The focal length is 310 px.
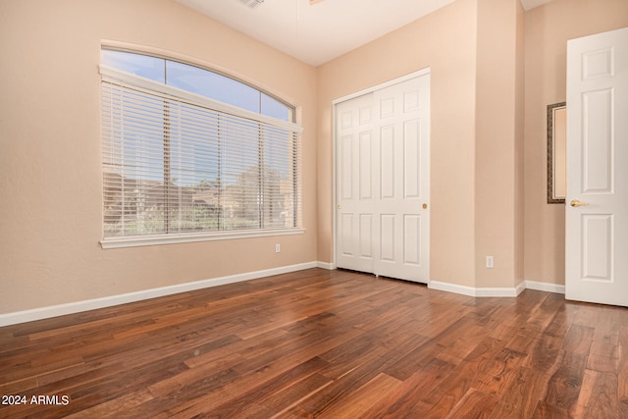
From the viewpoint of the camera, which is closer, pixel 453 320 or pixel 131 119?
pixel 453 320

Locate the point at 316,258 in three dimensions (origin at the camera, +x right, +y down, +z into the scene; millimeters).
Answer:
(40, 800, 5023)

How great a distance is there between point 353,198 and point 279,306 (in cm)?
217

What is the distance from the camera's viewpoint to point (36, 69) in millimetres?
2586

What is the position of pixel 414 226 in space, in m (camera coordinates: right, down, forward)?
(1.26, 0.21, 3.85)

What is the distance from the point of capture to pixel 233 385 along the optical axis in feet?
5.34

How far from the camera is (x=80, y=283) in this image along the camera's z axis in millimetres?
2801

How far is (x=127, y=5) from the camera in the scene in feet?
10.0

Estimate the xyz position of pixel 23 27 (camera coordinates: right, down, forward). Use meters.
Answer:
(-2.38, -1.49, 2.52)

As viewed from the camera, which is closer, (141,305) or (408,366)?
(408,366)

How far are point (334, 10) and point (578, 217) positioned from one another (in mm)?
3399

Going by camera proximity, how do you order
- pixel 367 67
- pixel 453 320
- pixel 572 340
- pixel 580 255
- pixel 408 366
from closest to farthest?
pixel 408 366
pixel 572 340
pixel 453 320
pixel 580 255
pixel 367 67

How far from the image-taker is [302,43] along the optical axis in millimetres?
4289

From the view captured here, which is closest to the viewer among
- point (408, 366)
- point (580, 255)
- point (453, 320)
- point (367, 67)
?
point (408, 366)

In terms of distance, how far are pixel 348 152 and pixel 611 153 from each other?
2876 mm

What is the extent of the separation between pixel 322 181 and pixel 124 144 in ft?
9.07

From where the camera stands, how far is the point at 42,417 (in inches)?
54.5

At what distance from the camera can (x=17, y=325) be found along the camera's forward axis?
2.48 meters

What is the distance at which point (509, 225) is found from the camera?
3242mm

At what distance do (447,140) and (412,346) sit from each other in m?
2.38

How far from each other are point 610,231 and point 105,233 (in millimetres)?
4789

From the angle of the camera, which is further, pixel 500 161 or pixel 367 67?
pixel 367 67

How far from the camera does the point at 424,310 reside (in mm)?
2803
